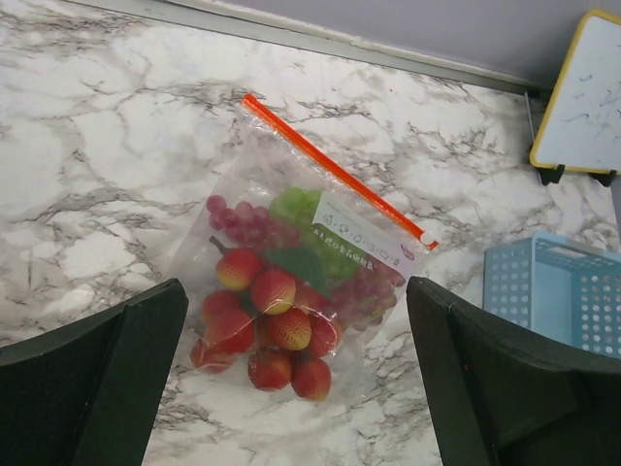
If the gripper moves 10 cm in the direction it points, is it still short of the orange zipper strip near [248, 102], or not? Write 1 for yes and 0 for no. 1
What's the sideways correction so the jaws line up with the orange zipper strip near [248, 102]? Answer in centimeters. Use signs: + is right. -5.6
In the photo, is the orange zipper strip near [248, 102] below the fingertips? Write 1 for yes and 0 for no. 0
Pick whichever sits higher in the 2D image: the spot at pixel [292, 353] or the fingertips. the fingertips
